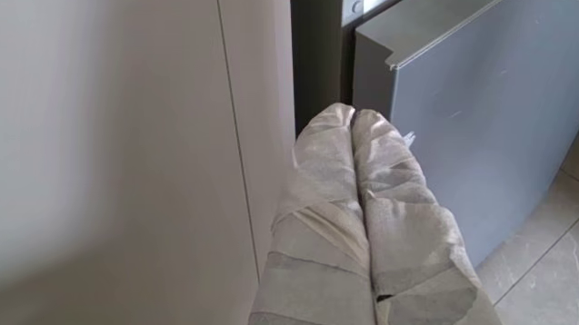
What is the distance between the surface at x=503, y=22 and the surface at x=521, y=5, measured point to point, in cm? ~2.8 cm
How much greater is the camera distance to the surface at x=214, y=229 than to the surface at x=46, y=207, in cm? ~16.6 cm
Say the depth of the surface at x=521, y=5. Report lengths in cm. ~55.9 cm
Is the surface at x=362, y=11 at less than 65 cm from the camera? yes
